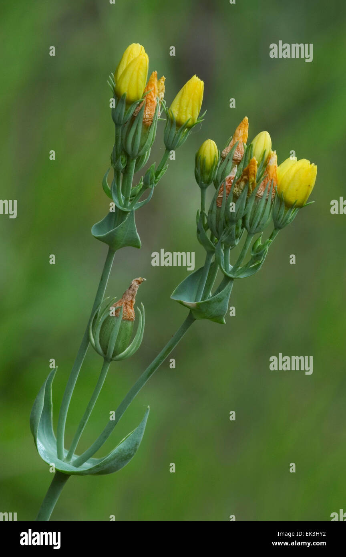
* **length (the flower cluster at (140, 140)):** 3 centimeters
